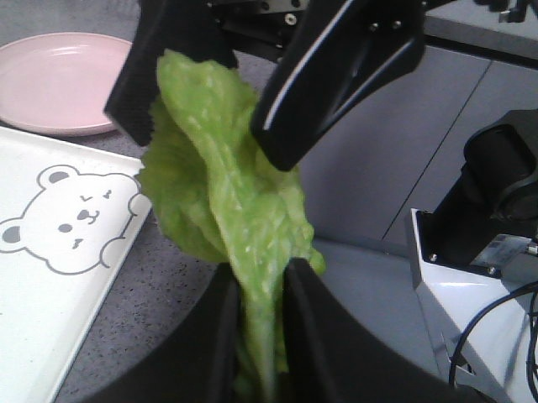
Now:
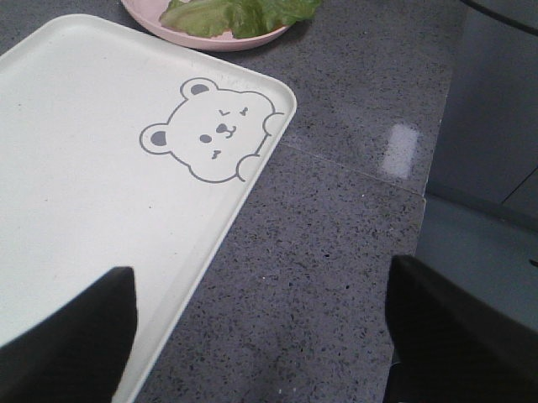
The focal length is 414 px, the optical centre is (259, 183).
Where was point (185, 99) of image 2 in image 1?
[42, 189]
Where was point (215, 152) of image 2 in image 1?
[76, 241]
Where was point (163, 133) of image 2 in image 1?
[17, 228]
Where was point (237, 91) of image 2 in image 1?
[100, 175]
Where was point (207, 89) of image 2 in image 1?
[67, 176]
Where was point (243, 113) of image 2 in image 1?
[106, 196]
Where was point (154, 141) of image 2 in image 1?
[6, 238]
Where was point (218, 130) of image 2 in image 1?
[79, 217]
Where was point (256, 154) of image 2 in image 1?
[122, 236]
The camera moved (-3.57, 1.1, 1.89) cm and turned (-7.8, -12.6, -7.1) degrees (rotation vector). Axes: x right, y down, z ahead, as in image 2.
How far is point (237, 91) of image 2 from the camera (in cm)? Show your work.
Same point in image 1: (100, 175)
Lens distortion: small
With the camera's turn undone = (100, 175) rotated by (7.8, 12.6, 7.1) degrees = (202, 107)
Shift in x = 202 - 237 = -35 px
Pixels from centre = 202 - 259 = -57 px
Depth = (focal length · move right - pixels from centre · move ahead) / shift = (414 · (-3.57) - (-57) · 1.89) / (-35) = (-1477.98 - (-107.73)) / (-35) = -1370.25 / (-35) = 39.1 cm
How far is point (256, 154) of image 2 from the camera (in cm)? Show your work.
Same point in image 1: (122, 236)
Lens distortion: small
With the camera's turn undone = (122, 236) rotated by (7.8, 12.6, 7.1) degrees = (216, 167)
Shift in x = 216 - 256 = -40 px
Pixels from centre = 216 - 259 = -43 px
Depth = (focal length · move right - pixels from centre · move ahead) / shift = (414 · (-3.57) - (-43) · 1.89) / (-40) = (-1477.98 - (-81.27)) / (-40) = -1396.71 / (-40) = 34.9 cm
